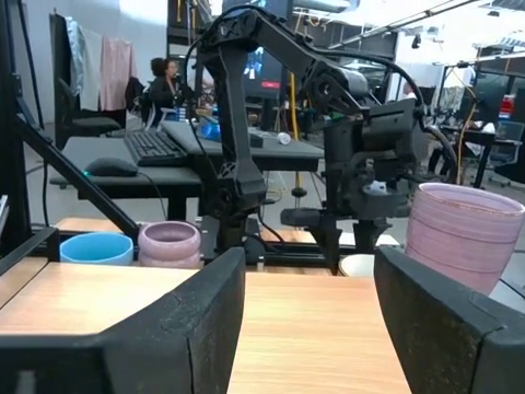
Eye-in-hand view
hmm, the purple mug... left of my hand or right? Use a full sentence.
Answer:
To center on the purple mug, the arm must translate right.
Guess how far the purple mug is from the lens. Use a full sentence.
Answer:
Along the camera's viewing axis, the purple mug is 10.7 inches out.
